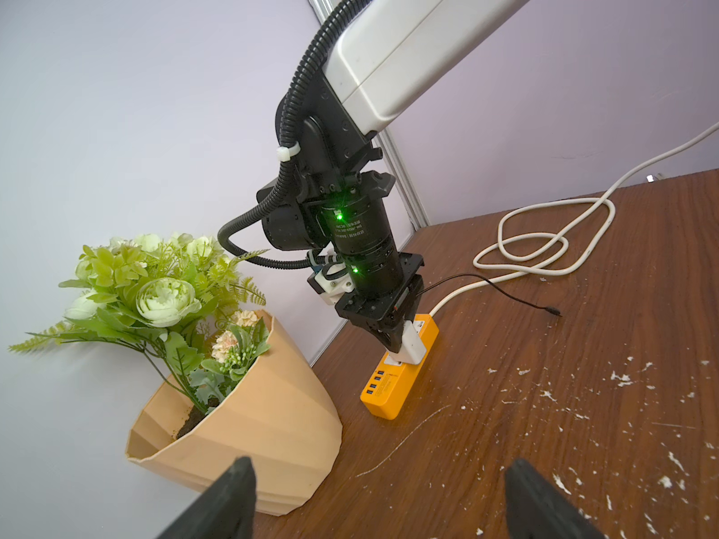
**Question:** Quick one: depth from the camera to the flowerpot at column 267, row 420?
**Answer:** 30 cm

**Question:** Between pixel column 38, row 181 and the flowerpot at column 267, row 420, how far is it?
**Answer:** 39 cm

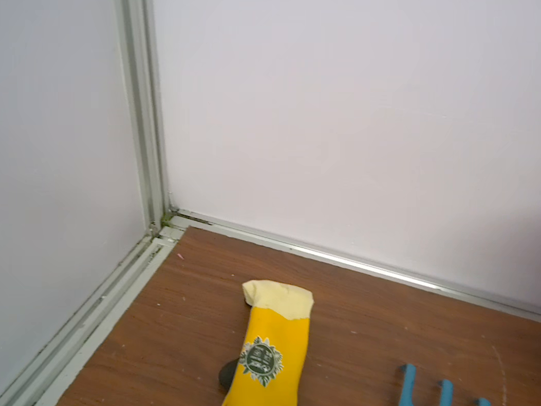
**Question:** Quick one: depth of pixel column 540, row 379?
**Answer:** 37 cm

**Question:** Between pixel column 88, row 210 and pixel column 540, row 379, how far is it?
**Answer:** 52 cm

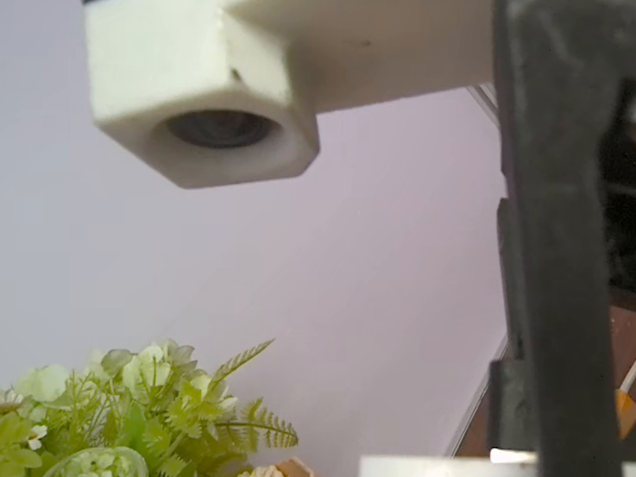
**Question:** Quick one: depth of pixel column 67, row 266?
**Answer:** 53 cm

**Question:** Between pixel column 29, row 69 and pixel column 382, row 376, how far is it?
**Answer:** 38 cm

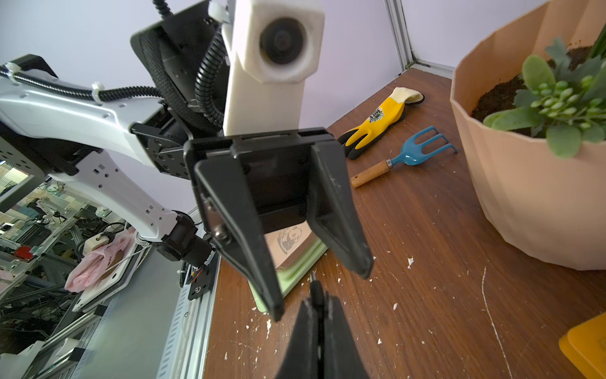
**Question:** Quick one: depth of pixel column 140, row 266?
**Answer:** 77 cm

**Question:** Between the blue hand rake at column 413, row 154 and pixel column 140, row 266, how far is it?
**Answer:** 96 cm

